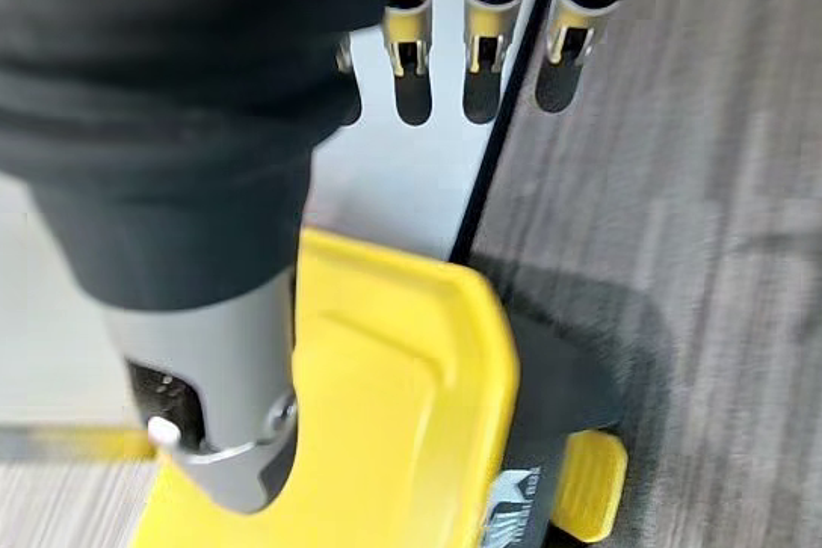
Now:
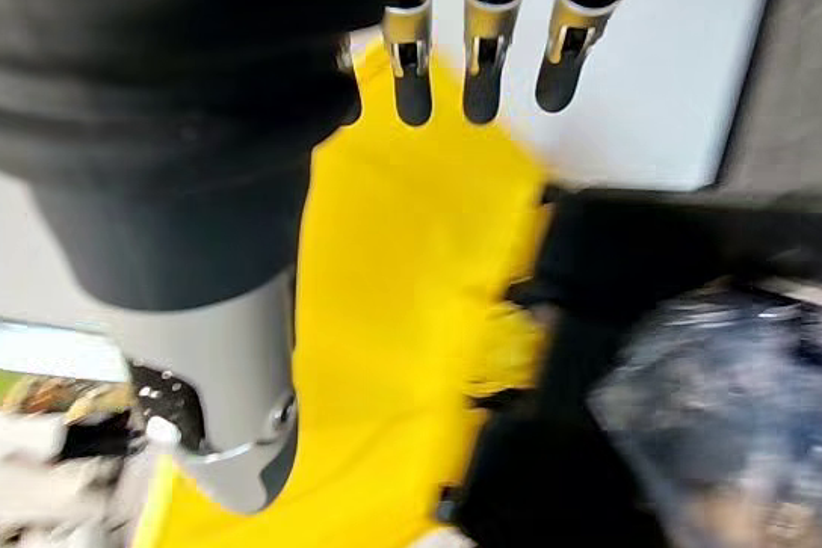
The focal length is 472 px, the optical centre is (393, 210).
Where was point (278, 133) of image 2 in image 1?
on the gripper
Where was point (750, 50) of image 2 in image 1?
[489, 135]
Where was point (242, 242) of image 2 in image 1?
on the gripper
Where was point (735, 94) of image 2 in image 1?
[475, 168]
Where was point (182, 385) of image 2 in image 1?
on the gripper
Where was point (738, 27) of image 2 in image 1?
hidden
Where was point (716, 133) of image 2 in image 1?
[458, 199]
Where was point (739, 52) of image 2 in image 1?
[480, 135]
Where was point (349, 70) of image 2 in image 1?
on the gripper
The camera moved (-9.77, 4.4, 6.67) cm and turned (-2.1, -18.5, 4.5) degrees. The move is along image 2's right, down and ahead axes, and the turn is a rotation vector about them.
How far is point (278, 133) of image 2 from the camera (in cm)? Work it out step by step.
Same point in image 1: it moves with the camera, so can't triangulate
Depth ≈ 5.8 cm
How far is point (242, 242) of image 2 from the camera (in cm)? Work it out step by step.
Same point in image 1: it moves with the camera, so can't triangulate
Depth ≈ 5.9 cm
